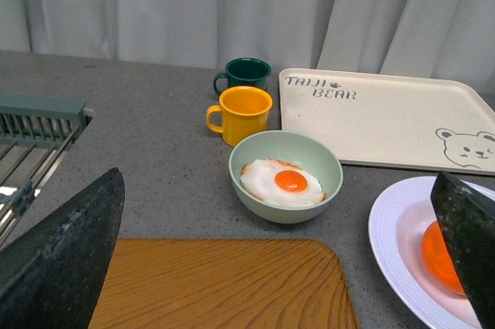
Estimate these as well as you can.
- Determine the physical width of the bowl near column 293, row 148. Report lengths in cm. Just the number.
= 13
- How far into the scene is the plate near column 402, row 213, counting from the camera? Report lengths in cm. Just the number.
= 43
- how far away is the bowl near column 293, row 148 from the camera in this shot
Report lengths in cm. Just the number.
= 49
